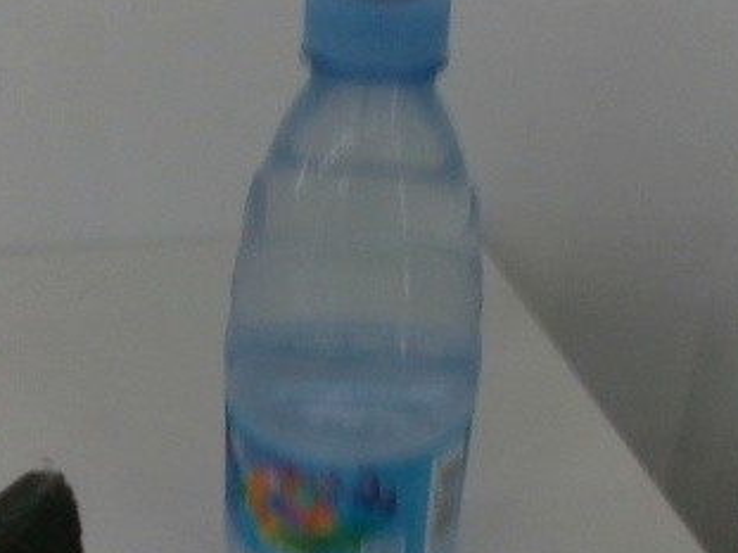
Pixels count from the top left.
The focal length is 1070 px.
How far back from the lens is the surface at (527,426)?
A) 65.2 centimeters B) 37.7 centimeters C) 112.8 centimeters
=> B
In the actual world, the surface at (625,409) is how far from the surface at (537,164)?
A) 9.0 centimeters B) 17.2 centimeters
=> B
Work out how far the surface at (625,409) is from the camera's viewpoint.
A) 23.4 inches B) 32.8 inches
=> A
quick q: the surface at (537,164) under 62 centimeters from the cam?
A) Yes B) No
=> A
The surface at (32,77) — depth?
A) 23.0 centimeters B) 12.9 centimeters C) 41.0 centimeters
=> C
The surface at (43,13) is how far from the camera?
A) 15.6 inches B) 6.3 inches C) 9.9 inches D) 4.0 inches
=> A
